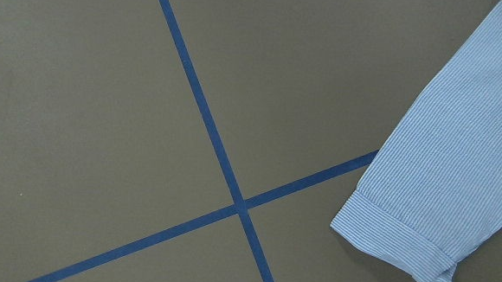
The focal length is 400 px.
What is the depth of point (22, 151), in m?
0.443
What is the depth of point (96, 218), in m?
0.422
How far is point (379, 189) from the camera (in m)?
0.388
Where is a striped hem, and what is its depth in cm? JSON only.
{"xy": [379, 234], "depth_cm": 37.5}
